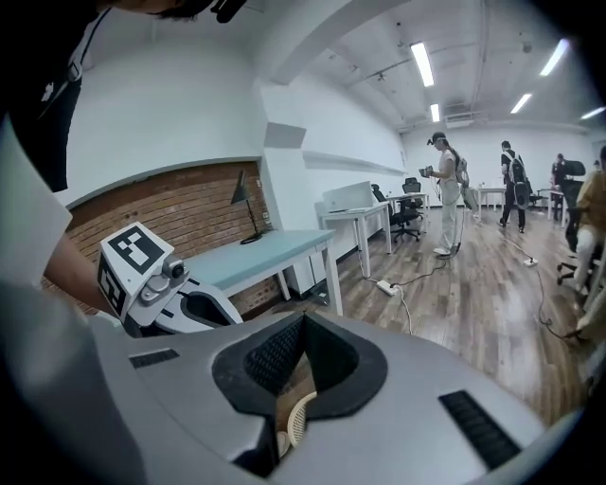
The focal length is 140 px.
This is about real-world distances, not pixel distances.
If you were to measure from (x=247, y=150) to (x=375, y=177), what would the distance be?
2.75 m

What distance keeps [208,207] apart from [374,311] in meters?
1.59

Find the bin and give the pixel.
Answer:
(295, 417)

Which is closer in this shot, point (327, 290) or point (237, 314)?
point (237, 314)

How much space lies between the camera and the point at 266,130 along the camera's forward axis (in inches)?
37.15

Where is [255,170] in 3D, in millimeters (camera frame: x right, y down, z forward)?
(-463, -657, 1221)

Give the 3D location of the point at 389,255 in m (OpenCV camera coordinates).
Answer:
(1.254, 0.216, 1.901)

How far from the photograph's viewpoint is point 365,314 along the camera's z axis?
3.369 ft

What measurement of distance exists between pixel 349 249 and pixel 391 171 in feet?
9.96

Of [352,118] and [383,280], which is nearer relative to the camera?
[383,280]

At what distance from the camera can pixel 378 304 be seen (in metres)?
1.09

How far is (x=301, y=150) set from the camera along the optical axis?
128.8 cm

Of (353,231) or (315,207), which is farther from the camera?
(353,231)

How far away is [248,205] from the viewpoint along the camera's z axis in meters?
1.01

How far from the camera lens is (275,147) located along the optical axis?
111.9cm

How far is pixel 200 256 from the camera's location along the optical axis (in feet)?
2.90

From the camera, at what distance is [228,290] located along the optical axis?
43.0cm

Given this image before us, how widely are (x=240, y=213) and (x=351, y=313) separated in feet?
4.20
